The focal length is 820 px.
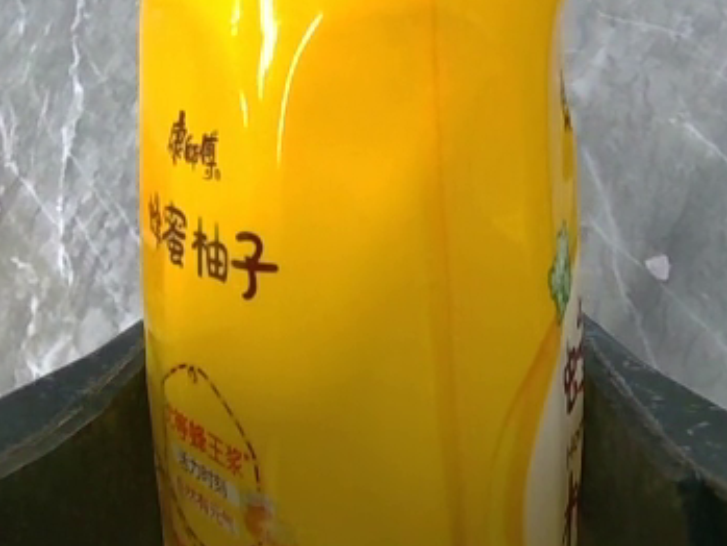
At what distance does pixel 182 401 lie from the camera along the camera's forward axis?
0.301ft

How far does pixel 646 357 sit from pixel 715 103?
103 mm

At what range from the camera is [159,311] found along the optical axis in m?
0.093

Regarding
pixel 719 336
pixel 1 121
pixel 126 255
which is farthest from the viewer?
pixel 1 121

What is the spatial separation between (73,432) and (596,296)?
246 millimetres

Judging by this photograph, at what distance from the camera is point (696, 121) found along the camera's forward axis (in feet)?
1.003

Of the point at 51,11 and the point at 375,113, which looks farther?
the point at 51,11

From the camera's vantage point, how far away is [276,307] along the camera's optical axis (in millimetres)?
81

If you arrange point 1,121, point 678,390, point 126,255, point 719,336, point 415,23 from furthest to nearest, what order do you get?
point 1,121 → point 126,255 → point 719,336 → point 678,390 → point 415,23

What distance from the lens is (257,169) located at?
0.077m

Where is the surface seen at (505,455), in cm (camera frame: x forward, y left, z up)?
(8.0, -1.4, -1.8)

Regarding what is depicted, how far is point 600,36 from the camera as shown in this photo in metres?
0.326

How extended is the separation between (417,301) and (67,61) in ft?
1.252

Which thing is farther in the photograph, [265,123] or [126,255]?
[126,255]

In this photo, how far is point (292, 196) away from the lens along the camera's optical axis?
0.077m

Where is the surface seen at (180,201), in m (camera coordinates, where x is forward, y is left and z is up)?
(0.084, 0.018, 0.007)

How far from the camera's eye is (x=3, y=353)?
0.379 m

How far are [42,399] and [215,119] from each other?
40 millimetres

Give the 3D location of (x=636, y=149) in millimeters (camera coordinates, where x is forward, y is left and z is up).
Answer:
(311, -107, 48)

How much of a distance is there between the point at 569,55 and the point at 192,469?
0.960 ft

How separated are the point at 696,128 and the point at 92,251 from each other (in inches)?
10.47

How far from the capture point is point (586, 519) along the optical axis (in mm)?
33

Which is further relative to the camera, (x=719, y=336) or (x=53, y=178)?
(x=53, y=178)
